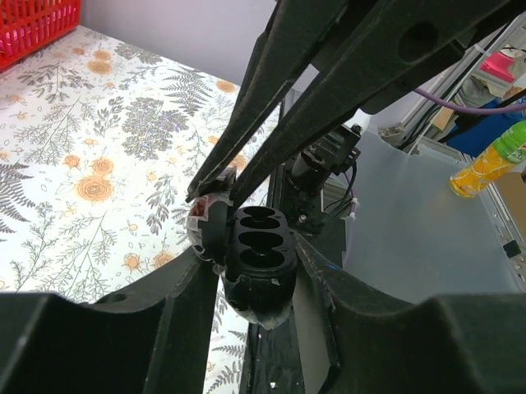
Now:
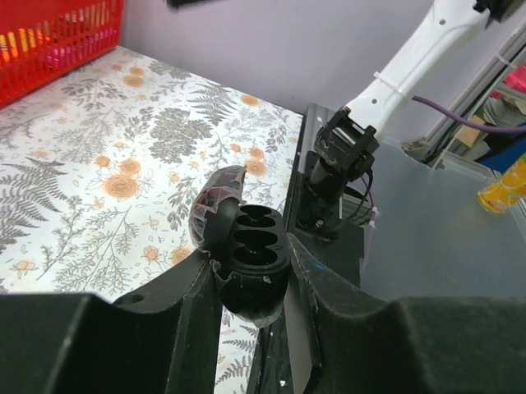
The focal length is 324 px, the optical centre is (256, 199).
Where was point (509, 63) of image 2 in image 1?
[484, 51]
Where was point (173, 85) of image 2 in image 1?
[143, 71]
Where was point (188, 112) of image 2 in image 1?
[161, 102]
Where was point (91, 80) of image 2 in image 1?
[51, 66]
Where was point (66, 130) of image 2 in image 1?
[28, 127]
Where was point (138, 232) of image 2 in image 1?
[116, 239]
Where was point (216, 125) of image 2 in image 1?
[192, 115]
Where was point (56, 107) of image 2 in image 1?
[12, 99]
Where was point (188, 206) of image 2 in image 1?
[168, 207]
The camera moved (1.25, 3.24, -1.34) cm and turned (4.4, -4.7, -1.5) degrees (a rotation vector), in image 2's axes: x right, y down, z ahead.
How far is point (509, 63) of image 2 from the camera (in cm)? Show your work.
Same point in image 1: (484, 51)
Lens distortion: small
Corrected for the turn = (484, 51) rotated by (-4.4, 4.7, 1.5) degrees = (522, 78)
Parallax in y = 78 − 63 = 15 px
Pixels from centre = 78 − 199 = -121 px
Depth = (focal length × move down − pixels from centre × move ahead) ÷ parallax = (324 × 3.24 − (-121) × (-1.34)) ÷ 15 = (1049.76 − 162.14) ÷ 15 = 887.62 ÷ 15 = 59.2 cm
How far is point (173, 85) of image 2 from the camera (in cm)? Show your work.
Same point in image 1: (143, 71)
Lens distortion: small
Corrected for the turn = (143, 71) rotated by (-4.4, 4.7, 1.5) degrees = (177, 99)
Parallax in y = 99 − 85 = 14 px
Pixels from centre = 99 − 199 = -100 px
Depth = (focal length × move down − pixels from centre × move ahead) ÷ parallax = (324 × 3.24 − (-100) × (-1.34)) ÷ 14 = (1049.76 − 134) ÷ 14 = 915.76 ÷ 14 = 65.4 cm
